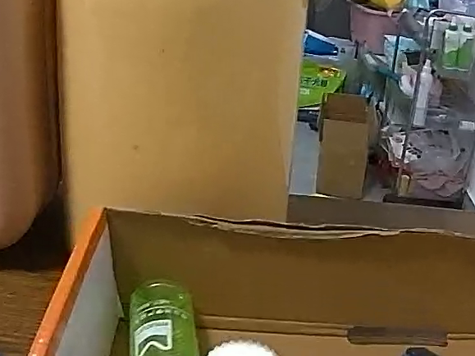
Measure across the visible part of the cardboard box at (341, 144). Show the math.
Physical size ≈ 16.8 cm
Edge pixels: (320, 142), (369, 148)
Size in the image = √((369 − 320)² + (148 − 142)²) = 49 px
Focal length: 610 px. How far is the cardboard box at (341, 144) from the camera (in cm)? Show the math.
Distance = focal length × physical size / size in the image = 610 × 16.8 / 49 = 209.1 cm
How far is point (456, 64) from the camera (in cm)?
172.0
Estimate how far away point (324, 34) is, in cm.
280.9
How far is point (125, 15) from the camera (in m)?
0.28
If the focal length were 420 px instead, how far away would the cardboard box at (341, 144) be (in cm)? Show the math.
Distance = focal length × physical size / size in the image = 420 × 16.8 / 49 = 144.0 cm
